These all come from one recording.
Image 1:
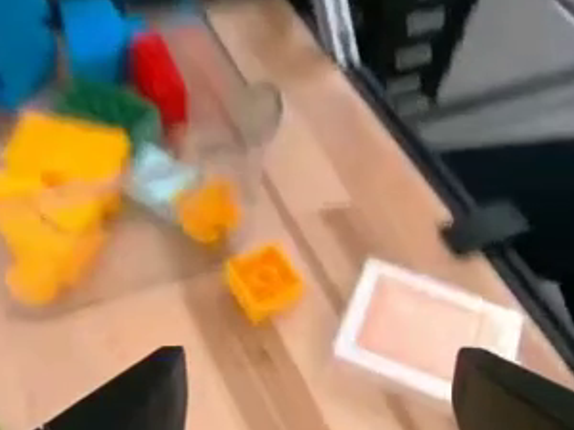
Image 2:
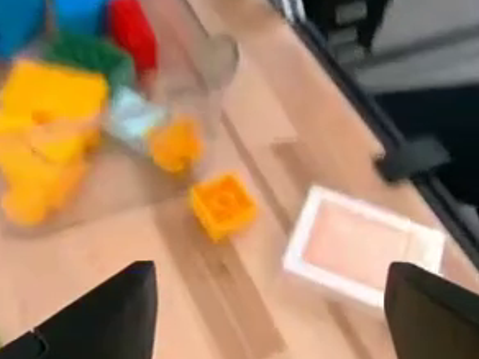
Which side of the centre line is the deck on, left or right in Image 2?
right
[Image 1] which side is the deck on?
right
